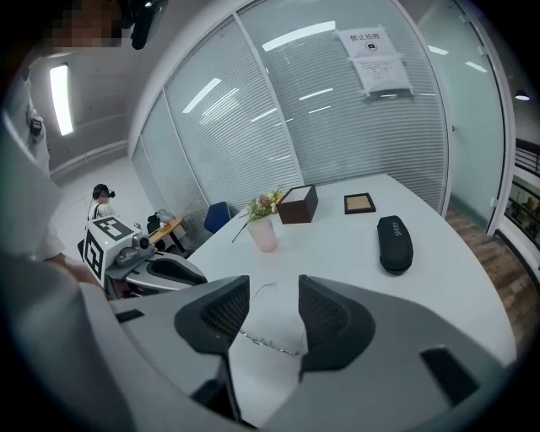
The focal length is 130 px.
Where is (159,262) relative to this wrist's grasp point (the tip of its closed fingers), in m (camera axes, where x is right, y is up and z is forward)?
(-0.172, -0.023, 0.047)

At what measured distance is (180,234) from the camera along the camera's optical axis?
220.5cm

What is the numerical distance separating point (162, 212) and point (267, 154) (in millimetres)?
2619

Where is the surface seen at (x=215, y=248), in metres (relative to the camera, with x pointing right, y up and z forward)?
(-0.271, -0.159, 0.559)

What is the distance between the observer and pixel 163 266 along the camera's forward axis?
0.158 meters

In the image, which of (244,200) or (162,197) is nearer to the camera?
(244,200)

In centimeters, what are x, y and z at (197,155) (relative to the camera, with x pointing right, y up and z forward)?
(-78.9, 61.0, 113.9)

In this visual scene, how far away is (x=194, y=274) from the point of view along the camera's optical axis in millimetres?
157

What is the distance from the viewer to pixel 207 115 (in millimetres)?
883

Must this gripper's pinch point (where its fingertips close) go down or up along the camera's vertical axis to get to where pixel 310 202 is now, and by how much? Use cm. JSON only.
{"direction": "up", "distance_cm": 10.4}

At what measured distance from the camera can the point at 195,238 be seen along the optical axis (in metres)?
2.049

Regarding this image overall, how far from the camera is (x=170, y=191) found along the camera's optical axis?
5.483ft

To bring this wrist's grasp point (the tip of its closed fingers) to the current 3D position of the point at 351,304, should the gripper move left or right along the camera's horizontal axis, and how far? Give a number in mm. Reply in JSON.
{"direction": "right", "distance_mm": 46}

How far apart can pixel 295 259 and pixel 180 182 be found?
1.806m

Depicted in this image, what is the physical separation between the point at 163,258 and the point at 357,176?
3.249ft

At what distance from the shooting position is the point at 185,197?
5.150 ft

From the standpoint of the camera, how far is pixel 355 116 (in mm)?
570

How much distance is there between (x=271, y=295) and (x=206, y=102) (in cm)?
141.3

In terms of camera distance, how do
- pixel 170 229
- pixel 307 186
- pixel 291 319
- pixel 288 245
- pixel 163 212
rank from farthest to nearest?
pixel 163 212 > pixel 170 229 > pixel 307 186 > pixel 288 245 > pixel 291 319

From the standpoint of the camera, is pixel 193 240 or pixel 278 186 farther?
pixel 193 240

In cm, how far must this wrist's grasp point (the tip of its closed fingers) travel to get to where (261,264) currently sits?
29.0

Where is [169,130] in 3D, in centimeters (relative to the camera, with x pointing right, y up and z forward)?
(-124.1, 100.6, 110.4)

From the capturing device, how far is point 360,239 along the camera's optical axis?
31.6cm

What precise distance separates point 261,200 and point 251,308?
1.693 ft

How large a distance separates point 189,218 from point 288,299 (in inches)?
80.86

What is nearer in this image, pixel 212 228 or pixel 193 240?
pixel 212 228

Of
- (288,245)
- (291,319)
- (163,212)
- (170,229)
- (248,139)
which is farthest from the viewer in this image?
(163,212)
